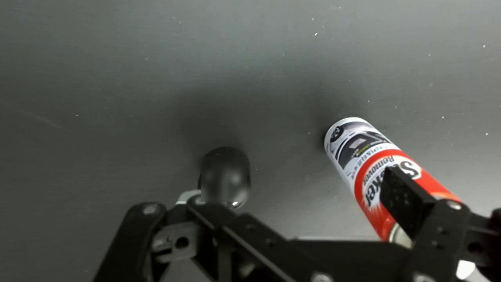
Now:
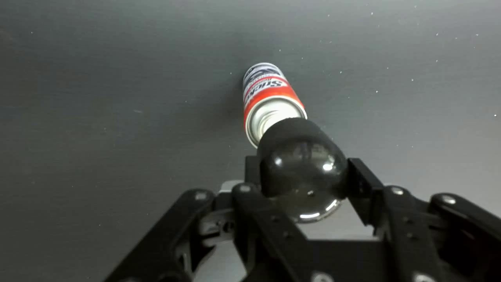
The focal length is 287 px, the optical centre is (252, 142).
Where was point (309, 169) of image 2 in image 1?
moved
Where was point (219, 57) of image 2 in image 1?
[296, 117]
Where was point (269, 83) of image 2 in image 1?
hidden
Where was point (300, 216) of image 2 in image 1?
moved
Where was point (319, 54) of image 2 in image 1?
[416, 100]
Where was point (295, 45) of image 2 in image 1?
[388, 93]
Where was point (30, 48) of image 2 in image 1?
[78, 134]
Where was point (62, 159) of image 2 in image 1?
hidden
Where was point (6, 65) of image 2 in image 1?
[52, 155]
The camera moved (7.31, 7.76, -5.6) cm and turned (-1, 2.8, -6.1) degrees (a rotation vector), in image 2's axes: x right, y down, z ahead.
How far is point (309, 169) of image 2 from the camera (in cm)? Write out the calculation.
In image 1: it moved, so can't triangulate
Depth by eye ~ 15.0 cm
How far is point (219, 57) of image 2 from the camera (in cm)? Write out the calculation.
In image 1: (296, 117)
Lens distortion: small
Corrected for the turn = (296, 117) rotated by (1, -2.8, 6.1) degrees = (284, 116)
Parallax in x = 284 - 219 = 65 px
Pixels from centre = 284 - 252 = 32 px
Depth = (focal length * move right - pixels from centre * move ahead) / parallax = (287 * 7.31 - 32 * (-5.6)) / 65 = (2097.97 - (-179.2)) / 65 = 2277.17 / 65 = 35.0 cm
